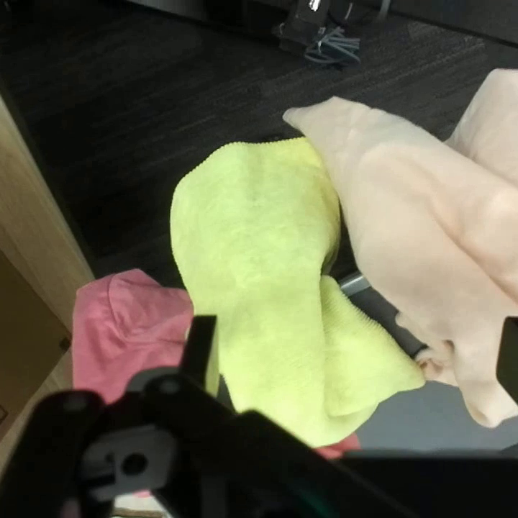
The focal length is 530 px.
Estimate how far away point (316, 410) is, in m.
0.283
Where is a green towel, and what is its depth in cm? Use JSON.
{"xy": [314, 364], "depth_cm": 27.5}
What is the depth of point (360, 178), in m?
0.292
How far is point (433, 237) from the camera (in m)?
0.261
